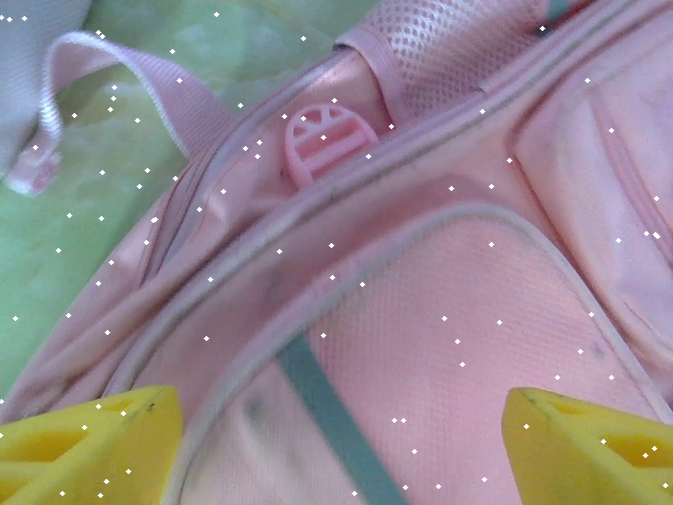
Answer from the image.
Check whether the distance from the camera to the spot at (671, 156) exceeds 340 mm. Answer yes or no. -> No.
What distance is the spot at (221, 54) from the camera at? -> About 162 mm.
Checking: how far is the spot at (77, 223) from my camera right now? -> Roughly 142 mm from the viewpoint.
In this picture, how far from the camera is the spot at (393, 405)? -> Its depth is about 113 mm.
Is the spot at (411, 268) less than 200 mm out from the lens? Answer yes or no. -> Yes.
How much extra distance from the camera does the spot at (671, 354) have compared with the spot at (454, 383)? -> The spot at (671, 354) sits 20 mm further back.
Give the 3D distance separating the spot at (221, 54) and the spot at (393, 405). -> They're about 143 mm apart.
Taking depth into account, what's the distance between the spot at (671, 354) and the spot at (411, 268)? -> 99 mm
